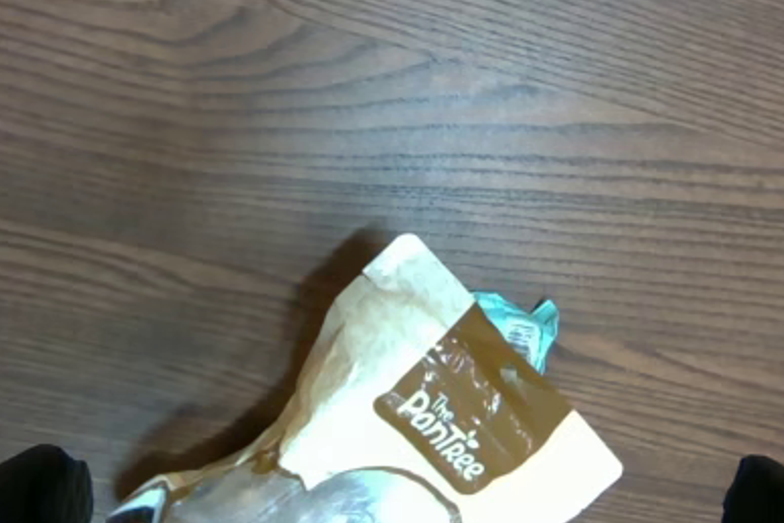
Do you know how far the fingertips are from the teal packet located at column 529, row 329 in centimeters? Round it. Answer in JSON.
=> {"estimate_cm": 24}
